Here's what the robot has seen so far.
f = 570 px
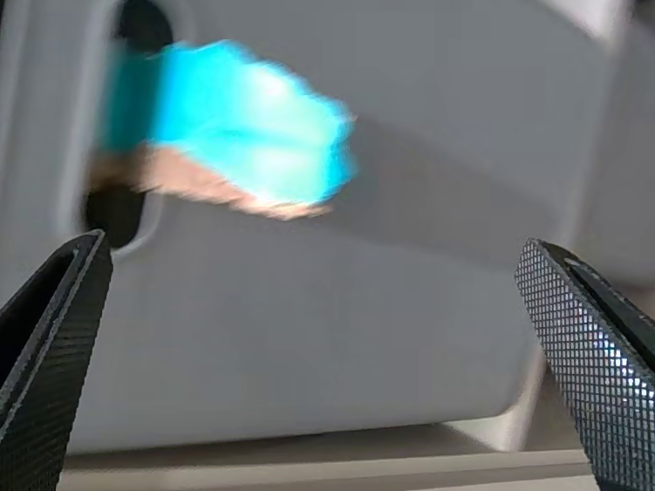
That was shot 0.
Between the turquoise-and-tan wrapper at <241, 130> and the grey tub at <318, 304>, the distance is 9.9 centimeters.
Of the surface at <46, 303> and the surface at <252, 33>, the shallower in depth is the surface at <46, 303>.
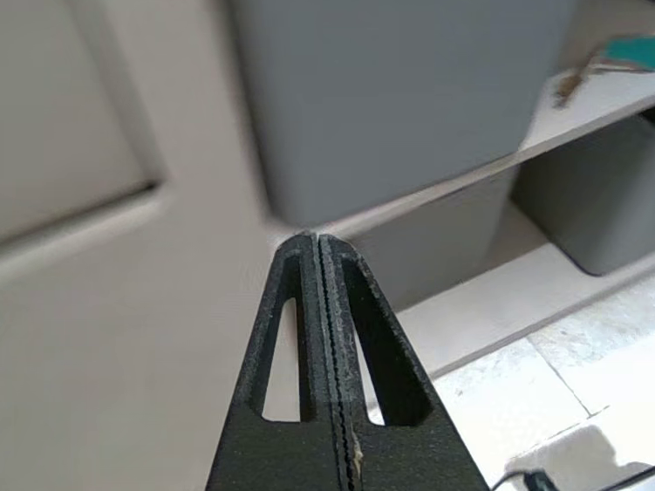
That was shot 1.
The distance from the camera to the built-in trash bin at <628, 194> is 74.4 centimeters.
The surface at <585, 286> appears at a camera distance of 90.1 centimeters.
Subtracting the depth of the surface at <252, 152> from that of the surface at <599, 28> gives 25.5 centimeters.
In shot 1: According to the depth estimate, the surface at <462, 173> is 48.9 centimeters from the camera.
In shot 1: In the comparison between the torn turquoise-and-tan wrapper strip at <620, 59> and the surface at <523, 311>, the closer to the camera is the torn turquoise-and-tan wrapper strip at <620, 59>.
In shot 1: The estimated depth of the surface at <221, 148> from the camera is 32.3 centimeters.
